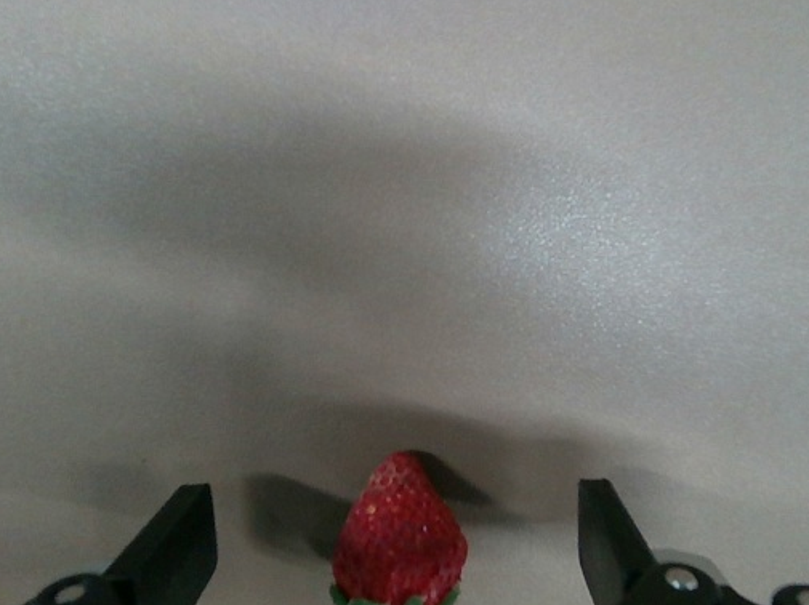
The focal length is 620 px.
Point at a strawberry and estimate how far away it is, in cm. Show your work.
Location: (401, 548)
Edge pixels: (345, 524), (465, 556)
Size in pixels = sqrt((465 - 345)^2 + (556 - 524)^2) = 124 px
Real size ≈ 2.8 cm
Depth = focal length * real size / size in pixels = 620 * 2.8 / 124 = 14.0 cm
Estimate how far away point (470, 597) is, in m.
0.16
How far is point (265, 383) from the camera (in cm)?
15.4
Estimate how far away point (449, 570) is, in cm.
14.0
